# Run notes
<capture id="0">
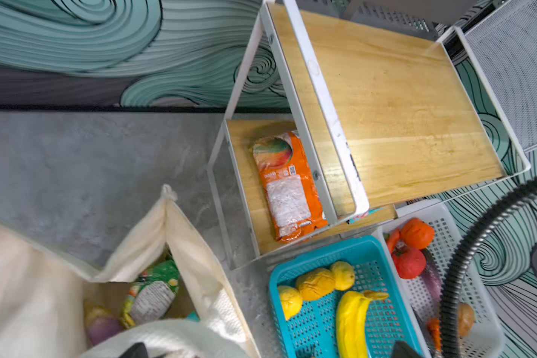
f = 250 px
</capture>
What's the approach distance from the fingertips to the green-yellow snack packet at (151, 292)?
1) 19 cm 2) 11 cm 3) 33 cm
1)
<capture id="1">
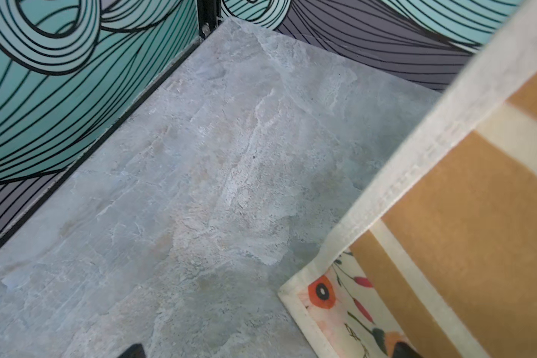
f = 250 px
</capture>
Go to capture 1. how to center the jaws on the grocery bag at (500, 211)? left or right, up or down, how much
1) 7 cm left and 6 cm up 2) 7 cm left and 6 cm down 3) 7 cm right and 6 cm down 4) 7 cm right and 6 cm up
4)
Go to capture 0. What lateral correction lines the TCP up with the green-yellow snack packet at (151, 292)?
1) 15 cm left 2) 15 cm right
1)
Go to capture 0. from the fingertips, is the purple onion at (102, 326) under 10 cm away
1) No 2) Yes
1)
